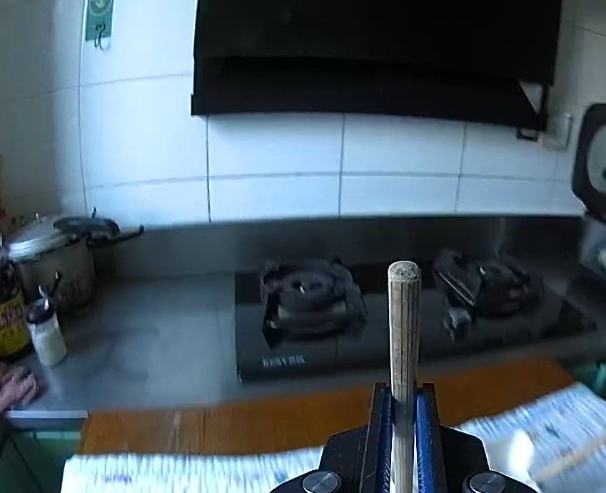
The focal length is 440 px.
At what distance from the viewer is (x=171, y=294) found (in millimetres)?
972

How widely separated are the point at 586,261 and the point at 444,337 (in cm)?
50.1

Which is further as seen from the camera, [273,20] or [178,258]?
[178,258]

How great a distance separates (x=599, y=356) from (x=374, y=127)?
74.3 centimetres

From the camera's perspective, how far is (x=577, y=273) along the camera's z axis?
1.04 m

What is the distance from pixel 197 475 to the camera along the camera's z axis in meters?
0.48

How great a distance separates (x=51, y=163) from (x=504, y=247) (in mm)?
1257

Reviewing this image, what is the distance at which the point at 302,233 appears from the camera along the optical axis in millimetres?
1094

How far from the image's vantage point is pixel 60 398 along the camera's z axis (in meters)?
0.63

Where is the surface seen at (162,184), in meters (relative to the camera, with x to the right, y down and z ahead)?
(-0.347, -0.152, 1.033)

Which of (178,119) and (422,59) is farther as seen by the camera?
(178,119)

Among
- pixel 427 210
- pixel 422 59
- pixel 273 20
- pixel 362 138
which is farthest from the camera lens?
pixel 427 210

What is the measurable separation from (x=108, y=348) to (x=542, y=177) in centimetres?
120.7

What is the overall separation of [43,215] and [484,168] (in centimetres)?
118.7

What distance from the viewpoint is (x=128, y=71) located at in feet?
3.04

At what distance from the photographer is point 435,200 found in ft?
3.74

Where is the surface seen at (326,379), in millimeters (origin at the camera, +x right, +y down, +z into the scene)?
(34, 211, 686)

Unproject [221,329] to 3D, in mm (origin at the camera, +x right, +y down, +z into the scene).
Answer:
(-161, 155, 835)

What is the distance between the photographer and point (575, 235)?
3.937 feet

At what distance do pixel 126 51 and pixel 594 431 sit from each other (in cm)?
118.4

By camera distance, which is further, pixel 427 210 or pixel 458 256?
pixel 427 210

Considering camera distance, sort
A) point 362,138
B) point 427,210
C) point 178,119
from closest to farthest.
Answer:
point 178,119 < point 362,138 < point 427,210

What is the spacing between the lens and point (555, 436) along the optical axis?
0.49 metres
